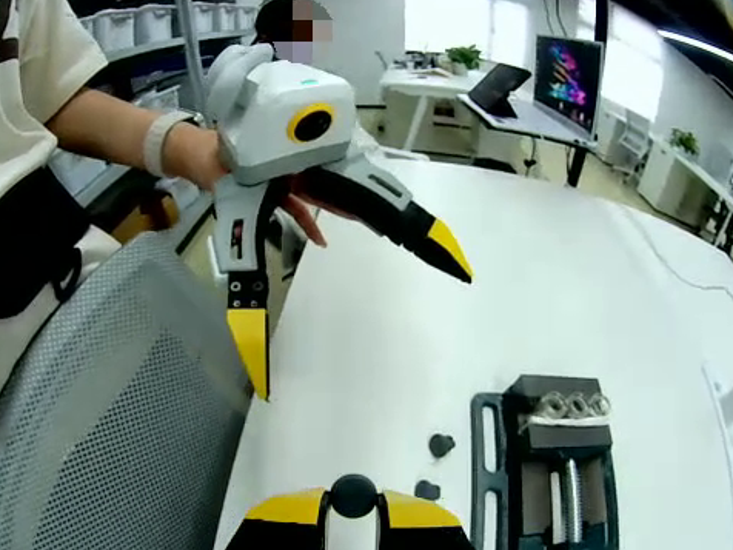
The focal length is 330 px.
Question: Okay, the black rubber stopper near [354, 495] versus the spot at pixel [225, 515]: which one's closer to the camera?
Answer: The black rubber stopper near [354, 495]

